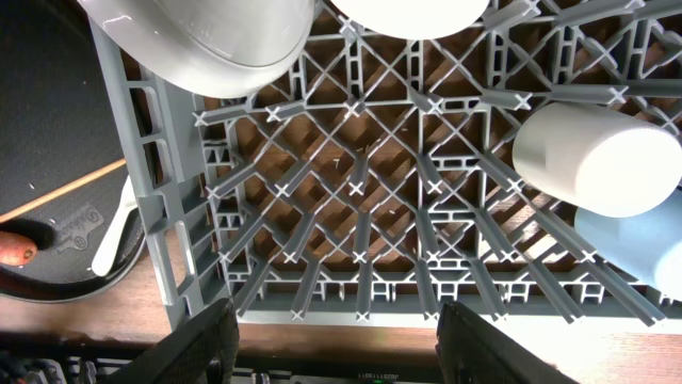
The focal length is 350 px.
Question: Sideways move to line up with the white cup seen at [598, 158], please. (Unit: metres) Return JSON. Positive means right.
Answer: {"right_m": 0.143}

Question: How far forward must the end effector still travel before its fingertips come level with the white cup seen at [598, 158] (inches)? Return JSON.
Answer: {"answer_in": 4.3}

